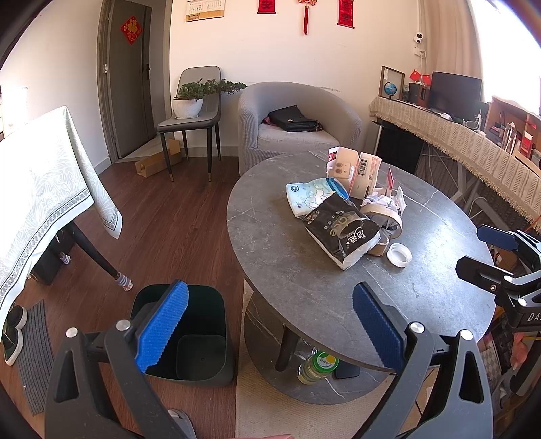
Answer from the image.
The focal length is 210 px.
the spot at (142, 208) distance from lens: 45 inches
the spot at (197, 161) depth from viewpoint: 66 inches
viewer distance to the spot at (296, 94): 52 inches
